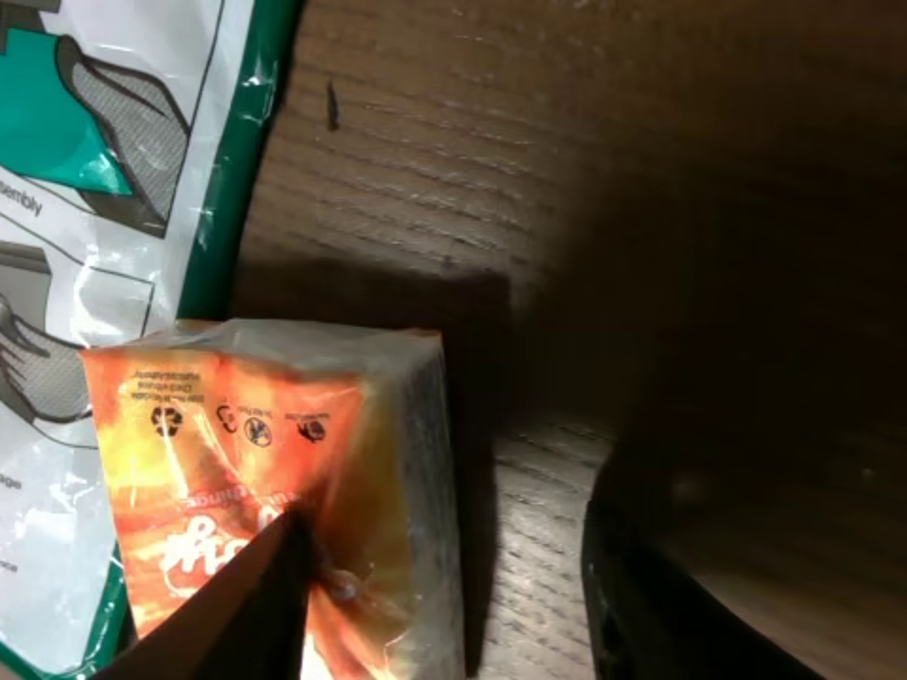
Prompt: Distance and direction, both horizontal and vertical, from the gripper's aim to the orange snack packet seen at x=261, y=414? A rough figure will do.
Response: 2 centimetres to the left and 3 centimetres up

